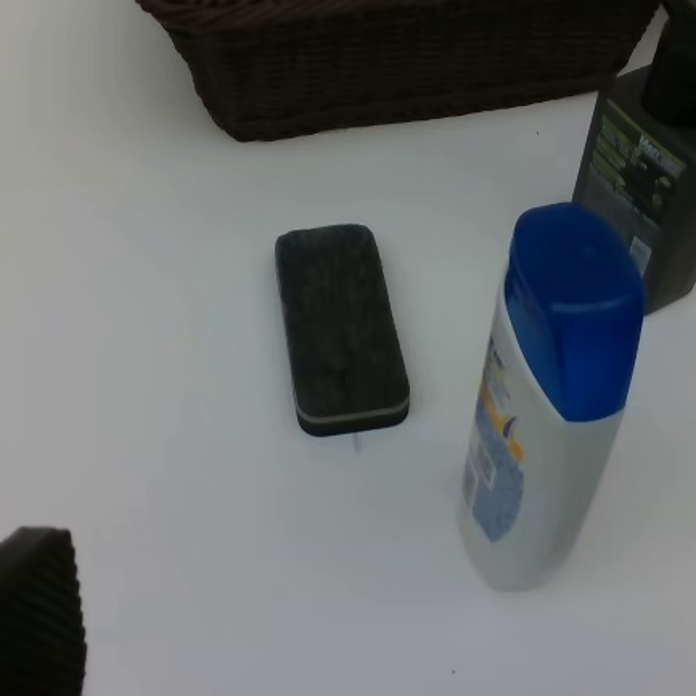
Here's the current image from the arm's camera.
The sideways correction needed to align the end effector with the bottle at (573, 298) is 0.048 meters right.
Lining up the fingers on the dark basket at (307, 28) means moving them 0.036 meters left and 0.021 meters up.
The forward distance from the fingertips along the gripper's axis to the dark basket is 0.369 meters.
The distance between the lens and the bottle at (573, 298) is 0.260 meters.
